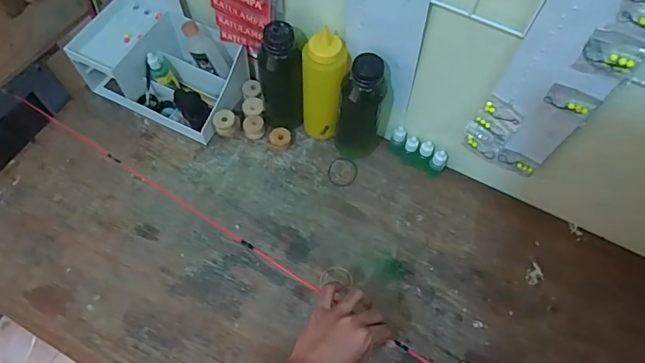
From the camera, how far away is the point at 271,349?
584mm

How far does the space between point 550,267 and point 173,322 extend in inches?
20.73

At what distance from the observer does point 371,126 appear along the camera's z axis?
2.137 ft

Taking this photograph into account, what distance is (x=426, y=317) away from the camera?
622 millimetres

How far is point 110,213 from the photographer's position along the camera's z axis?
67.0cm

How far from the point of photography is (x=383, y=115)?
2.308ft

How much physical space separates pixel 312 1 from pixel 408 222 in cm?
33.5

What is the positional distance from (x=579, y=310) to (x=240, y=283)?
1.514 ft

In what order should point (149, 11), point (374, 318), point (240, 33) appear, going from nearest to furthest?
point (374, 318)
point (240, 33)
point (149, 11)

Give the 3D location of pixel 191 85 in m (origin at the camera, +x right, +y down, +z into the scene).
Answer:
(-0.223, -0.163, 0.779)

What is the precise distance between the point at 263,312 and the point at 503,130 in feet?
1.270

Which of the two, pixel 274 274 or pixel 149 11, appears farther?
pixel 149 11

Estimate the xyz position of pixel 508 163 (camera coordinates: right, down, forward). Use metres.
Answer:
(0.248, -0.024, 0.612)

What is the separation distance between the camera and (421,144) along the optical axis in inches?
27.13

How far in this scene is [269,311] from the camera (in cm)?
60.9

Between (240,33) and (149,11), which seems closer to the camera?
(240,33)

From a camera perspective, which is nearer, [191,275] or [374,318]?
[374,318]

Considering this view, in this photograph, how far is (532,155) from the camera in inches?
22.87

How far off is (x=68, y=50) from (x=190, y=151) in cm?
23.6

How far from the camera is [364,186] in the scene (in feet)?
2.305

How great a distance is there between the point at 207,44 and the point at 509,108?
1.457 ft

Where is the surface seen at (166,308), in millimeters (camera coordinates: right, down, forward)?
(-210, 171, 617)

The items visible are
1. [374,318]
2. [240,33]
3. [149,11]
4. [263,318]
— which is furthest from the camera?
[149,11]
